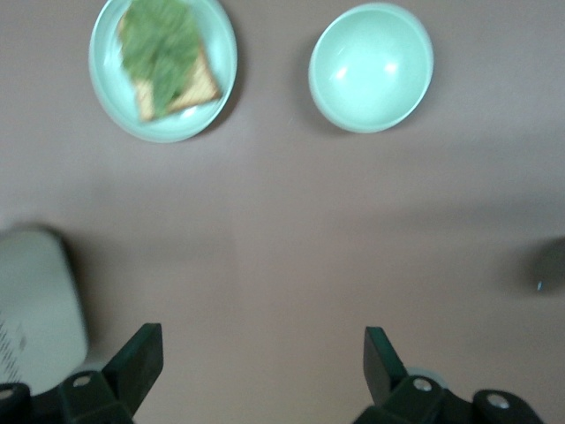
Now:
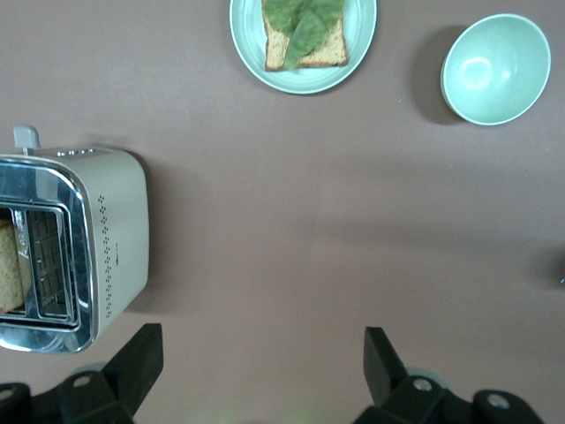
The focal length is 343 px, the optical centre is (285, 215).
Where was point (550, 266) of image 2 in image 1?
[518, 270]
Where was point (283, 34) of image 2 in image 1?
[149, 82]
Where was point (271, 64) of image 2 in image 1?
[146, 116]
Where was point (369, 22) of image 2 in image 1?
[231, 49]
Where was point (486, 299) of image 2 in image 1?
[452, 319]
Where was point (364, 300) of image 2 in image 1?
[311, 339]
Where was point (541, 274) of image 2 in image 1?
[510, 280]
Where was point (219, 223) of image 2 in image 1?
[144, 281]
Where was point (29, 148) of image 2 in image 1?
out of view
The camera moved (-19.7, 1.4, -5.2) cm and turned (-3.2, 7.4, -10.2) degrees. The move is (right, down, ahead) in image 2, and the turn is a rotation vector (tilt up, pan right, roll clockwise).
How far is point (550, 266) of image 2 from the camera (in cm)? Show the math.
Same point in image 1: (518, 270)
Lens distortion: small
Corrected for the turn = (518, 270) rotated by (3.2, -7.4, 10.2) degrees = (446, 281)
Parallax in x = 446 - 550 = -104 px
Pixels from centre = 446 - 285 = 161 px
Depth = (focal length × move right - pixels from centre × move ahead) / parallax = (343 × (-19.7) - 161 × (-5.2)) / (-104) = (-6757.1 - (-837.2)) / (-104) = -5919.9 / (-104) = 56.9 cm
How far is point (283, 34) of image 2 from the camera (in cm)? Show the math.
Same point in image 1: (149, 82)
Lens distortion: small
Corrected for the turn = (149, 82) rotated by (3.2, -7.4, 10.2) degrees = (121, 23)
Parallax in x = 121 - 283 = -162 px
Pixels from centre = 121 - 285 = -164 px
Depth = (focal length × move right - pixels from centre × move ahead) / parallax = (343 × (-19.7) - (-164) × (-5.2)) / (-162) = (-6757.1 - 852.8) / (-162) = -7609.9 / (-162) = 47.0 cm
